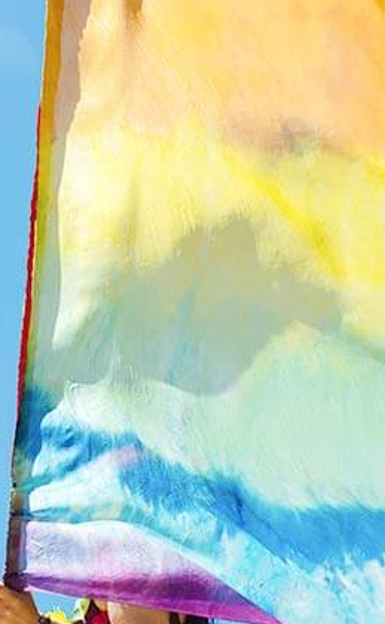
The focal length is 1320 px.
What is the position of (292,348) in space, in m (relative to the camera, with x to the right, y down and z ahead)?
(0.17, 0.06, 2.31)

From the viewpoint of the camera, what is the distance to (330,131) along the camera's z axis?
2.42m

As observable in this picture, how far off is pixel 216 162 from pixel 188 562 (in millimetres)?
801

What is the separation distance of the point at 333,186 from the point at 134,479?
677 millimetres

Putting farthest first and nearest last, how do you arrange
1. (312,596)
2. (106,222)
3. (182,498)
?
(106,222), (182,498), (312,596)

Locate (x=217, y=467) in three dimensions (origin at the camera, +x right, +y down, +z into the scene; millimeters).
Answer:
(46, 280, 2372)

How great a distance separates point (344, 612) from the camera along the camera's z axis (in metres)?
1.93

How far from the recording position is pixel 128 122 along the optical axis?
117 inches

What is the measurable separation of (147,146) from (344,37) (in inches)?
22.8

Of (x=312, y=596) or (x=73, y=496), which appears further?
(x=73, y=496)

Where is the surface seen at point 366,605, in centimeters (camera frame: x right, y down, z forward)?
(25, 43, 191)

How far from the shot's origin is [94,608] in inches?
126

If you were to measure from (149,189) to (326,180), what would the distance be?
55cm

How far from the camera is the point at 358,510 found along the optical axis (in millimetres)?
2040

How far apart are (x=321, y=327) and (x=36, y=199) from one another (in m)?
1.01

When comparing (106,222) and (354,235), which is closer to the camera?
(354,235)

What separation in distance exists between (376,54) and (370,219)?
1.04 feet

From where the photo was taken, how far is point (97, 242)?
9.46 ft

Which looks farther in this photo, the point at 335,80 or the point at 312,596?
the point at 335,80

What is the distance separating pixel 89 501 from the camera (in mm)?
2614

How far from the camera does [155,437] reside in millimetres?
2547

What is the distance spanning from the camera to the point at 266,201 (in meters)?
2.51

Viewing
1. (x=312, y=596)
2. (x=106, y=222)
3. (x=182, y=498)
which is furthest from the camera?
(x=106, y=222)
